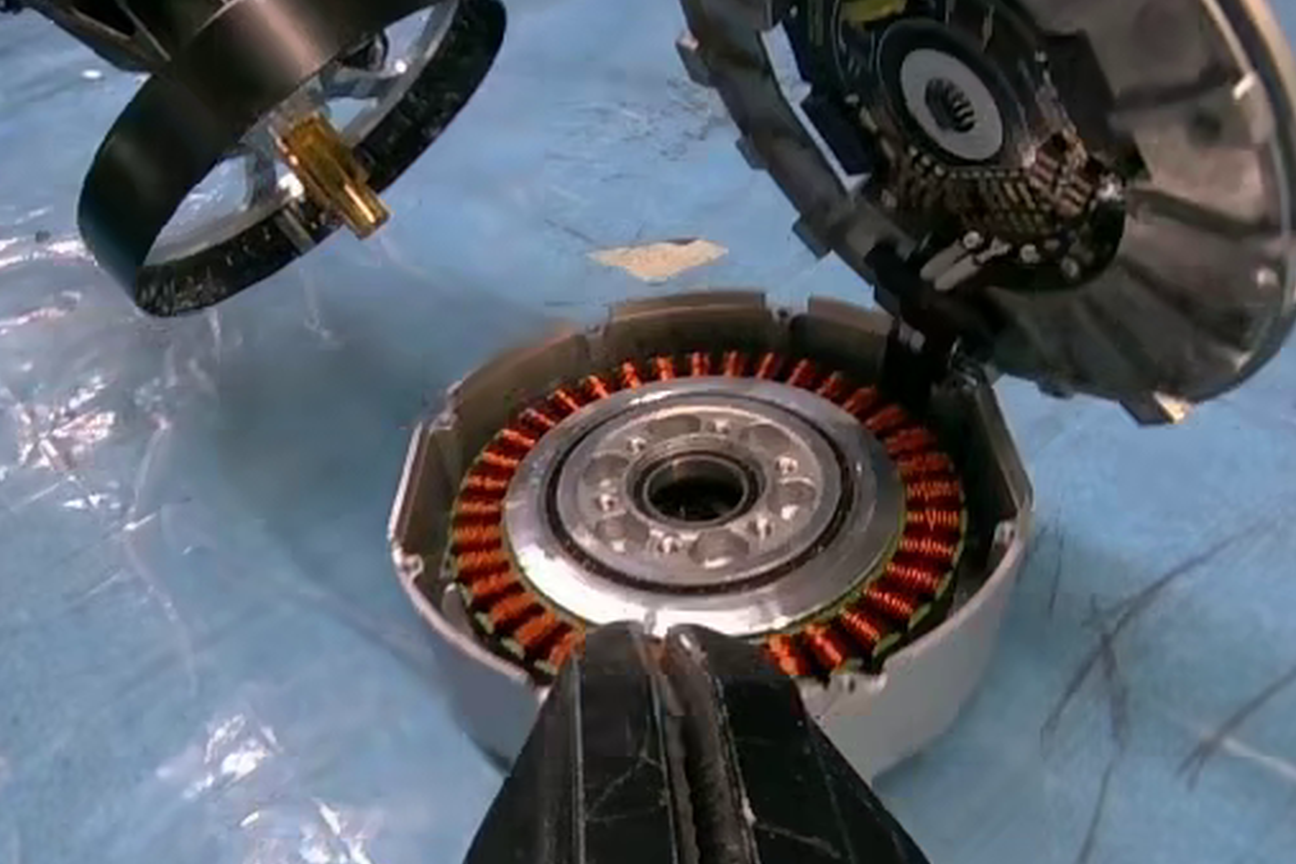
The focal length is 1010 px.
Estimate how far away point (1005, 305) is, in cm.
13.6
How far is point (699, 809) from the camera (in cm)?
7.2
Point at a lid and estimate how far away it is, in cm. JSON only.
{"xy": [1046, 136], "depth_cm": 11.0}
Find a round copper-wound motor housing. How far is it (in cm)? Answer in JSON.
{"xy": [507, 578], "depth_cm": 14.7}
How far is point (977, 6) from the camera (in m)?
0.104
